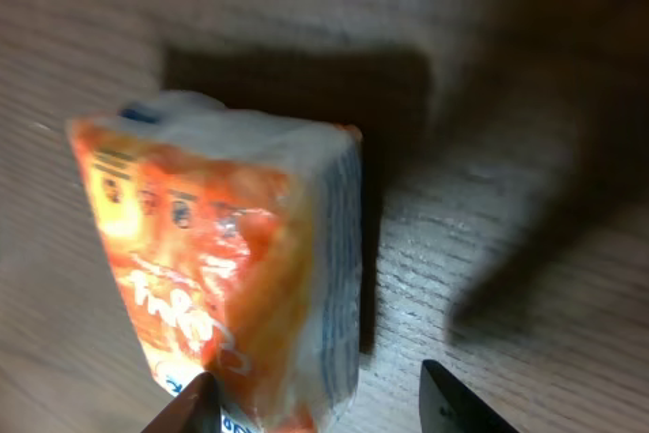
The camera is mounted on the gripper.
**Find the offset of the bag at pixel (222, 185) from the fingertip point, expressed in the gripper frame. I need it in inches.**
0.5 in to the left, 2.0 in up, 0.3 in back

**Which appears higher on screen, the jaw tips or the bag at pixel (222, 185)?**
the bag at pixel (222, 185)

